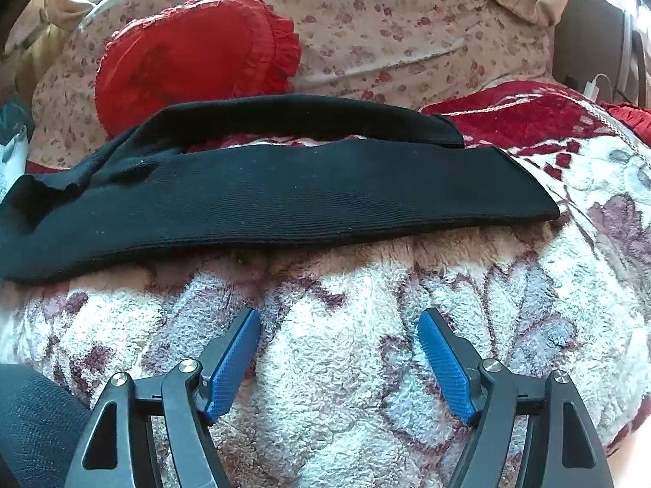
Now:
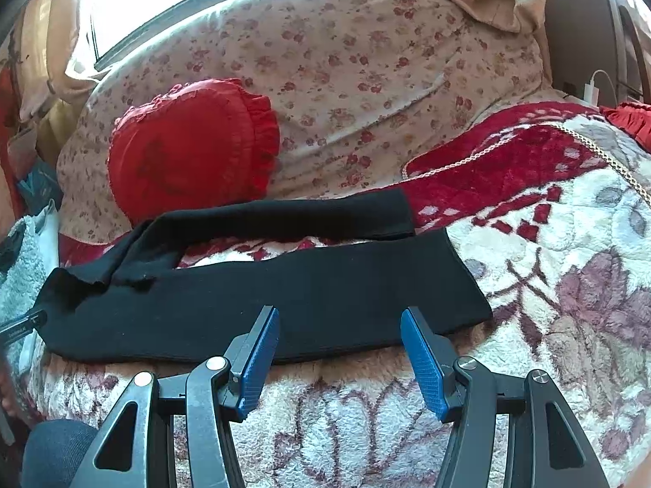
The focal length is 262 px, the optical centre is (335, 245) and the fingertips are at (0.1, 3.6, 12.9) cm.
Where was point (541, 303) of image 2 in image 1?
[584, 219]
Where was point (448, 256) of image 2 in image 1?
[508, 165]
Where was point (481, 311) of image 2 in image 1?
[552, 208]
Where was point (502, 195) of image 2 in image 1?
[525, 142]
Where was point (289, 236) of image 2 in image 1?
[329, 134]
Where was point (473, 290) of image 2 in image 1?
[541, 191]
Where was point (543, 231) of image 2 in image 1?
[566, 174]
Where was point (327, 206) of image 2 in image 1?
[382, 108]
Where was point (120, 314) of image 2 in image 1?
[99, 214]
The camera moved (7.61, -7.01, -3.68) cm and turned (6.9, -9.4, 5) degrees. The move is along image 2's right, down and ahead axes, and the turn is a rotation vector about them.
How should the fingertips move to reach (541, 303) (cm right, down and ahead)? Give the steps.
Same point in image 1: (584, 219)
Lens distortion: too large to triangulate
Depth by eye ≈ 14.8 cm
Right of the camera ≈ 15.6 cm
Down from the camera ≈ 4.4 cm
Offset = (right, down, depth) - fingertips = (15.6, 4.4, 14.8) - (0.1, 3.6, 12.9) = (15.5, 0.8, 1.9) cm
Would the fingertips close on that exact spot? no
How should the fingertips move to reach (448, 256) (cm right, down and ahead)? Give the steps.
Same point in image 1: (508, 165)
Lens distortion: too large to triangulate
Depth by eye ≈ 19.7 cm
Right of the camera ≈ 9.1 cm
Down from the camera ≈ 0.9 cm
Offset = (right, down, depth) - fingertips = (9.1, 0.9, 19.7) - (0.1, 3.6, 12.9) = (9.0, -2.7, 6.8) cm
Would the fingertips close on that exact spot? no
